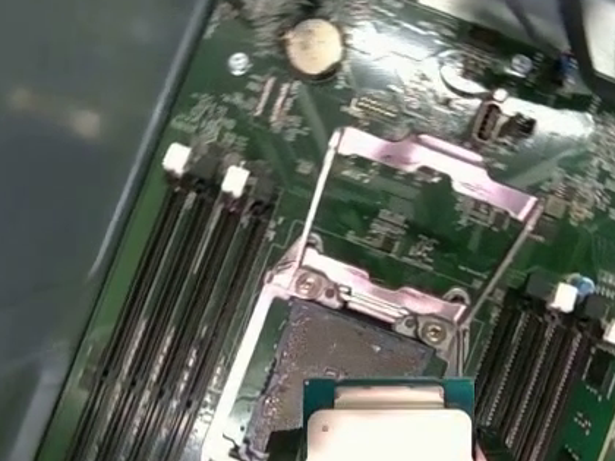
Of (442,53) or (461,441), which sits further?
(442,53)

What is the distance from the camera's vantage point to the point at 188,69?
211 millimetres

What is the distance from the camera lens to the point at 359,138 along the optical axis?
206 millimetres

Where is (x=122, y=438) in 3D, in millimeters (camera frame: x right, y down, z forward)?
(-64, 72, 208)

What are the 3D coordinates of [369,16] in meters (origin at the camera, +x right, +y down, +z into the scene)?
(0.023, -0.077, 0.207)

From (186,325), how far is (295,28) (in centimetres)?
11.0

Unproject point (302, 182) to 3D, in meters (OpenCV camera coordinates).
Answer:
(-0.001, -0.017, 0.207)

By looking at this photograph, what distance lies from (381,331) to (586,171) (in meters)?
0.09

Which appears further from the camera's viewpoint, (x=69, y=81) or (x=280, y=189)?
(x=280, y=189)

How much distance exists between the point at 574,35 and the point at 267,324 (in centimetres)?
13.7

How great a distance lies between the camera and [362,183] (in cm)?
20.6

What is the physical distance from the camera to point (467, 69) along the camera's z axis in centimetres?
20.4

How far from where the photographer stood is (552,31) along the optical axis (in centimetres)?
21.5

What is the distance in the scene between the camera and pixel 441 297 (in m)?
0.20

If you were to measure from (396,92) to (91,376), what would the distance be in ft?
0.48

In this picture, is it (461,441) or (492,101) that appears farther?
(492,101)

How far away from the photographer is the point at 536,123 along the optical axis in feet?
0.67

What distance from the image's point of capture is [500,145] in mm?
203

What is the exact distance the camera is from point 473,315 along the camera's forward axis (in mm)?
203

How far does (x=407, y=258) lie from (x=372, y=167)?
3.5 centimetres

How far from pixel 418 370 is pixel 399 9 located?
0.423ft
